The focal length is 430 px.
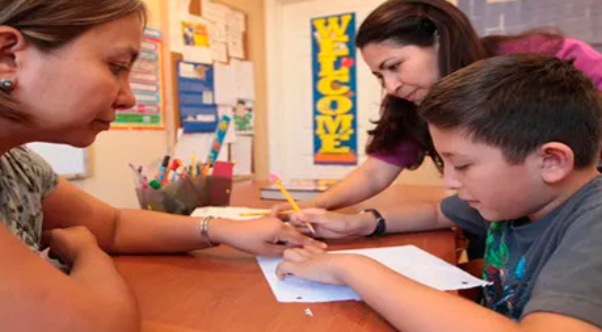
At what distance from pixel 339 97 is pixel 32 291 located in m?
2.68

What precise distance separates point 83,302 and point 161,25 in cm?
209

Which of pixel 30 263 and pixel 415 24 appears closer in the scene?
pixel 30 263

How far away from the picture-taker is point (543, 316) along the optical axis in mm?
437

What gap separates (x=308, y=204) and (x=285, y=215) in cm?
23

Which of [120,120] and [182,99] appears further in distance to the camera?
[182,99]

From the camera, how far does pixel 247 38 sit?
2889 mm

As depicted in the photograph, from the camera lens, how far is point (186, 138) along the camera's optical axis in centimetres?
239

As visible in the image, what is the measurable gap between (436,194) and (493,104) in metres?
1.00

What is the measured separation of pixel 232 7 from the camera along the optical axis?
2.74 meters

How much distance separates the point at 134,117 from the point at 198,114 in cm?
46

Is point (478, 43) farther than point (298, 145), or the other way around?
point (298, 145)

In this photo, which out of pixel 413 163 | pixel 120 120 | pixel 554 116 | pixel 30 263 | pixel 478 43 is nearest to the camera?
pixel 30 263

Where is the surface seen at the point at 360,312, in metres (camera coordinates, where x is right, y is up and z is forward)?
(0.07, -0.18, 0.53)

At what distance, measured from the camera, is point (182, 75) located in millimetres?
2343

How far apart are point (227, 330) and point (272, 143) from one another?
2683mm

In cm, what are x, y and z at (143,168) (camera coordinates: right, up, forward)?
(-41, -1, 110)

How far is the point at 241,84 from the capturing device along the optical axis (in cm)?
283

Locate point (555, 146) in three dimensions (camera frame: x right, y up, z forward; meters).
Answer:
(0.35, 0.03, 0.63)

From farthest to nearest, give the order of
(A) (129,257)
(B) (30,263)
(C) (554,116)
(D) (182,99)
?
(D) (182,99), (A) (129,257), (C) (554,116), (B) (30,263)

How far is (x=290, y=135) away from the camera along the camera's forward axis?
10.2ft

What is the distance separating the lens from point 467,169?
698 millimetres

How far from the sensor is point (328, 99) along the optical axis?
2.95m
